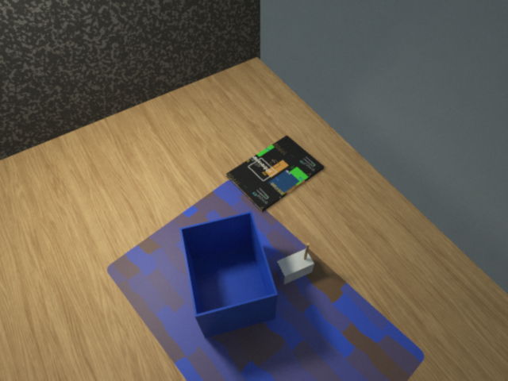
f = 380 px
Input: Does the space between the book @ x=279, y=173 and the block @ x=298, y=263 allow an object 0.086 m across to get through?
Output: Yes.
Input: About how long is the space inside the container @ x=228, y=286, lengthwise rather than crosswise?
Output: 0.156 m.
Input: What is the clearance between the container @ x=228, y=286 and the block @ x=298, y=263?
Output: 0.030 m.
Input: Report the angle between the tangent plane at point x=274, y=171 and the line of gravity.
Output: 90°.
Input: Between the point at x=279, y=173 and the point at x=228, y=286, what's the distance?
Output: 0.297 m.
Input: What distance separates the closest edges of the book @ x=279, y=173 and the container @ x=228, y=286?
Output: 0.079 m.
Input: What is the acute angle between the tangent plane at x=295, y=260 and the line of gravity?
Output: 90°.
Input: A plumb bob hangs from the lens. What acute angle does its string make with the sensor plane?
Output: 55°.
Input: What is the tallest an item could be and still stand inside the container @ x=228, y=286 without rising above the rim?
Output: 0.125 m.
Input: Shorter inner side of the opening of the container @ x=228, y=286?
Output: 0.127 m.
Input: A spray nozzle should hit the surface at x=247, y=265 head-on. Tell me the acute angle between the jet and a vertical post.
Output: 0°.
